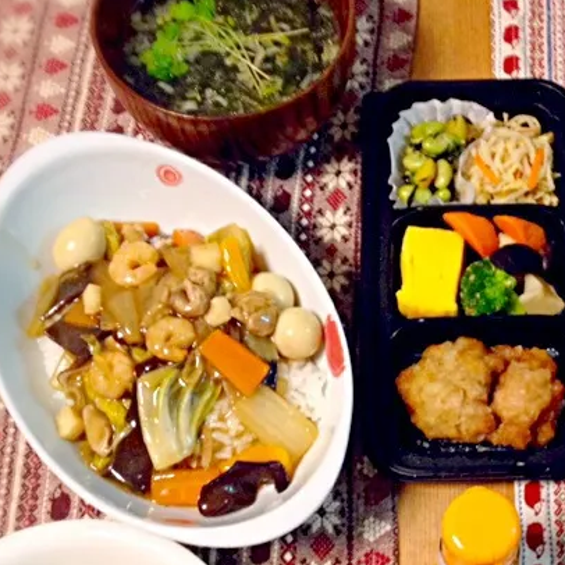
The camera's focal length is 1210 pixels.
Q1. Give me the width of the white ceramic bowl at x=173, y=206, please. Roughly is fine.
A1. That'd be about 16 cm.

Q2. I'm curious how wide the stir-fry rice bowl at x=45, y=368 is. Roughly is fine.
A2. My estimate is 16 cm.

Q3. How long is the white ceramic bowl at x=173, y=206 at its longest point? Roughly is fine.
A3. 23 cm.

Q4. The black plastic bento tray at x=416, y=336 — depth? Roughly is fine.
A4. Roughly 62 cm.

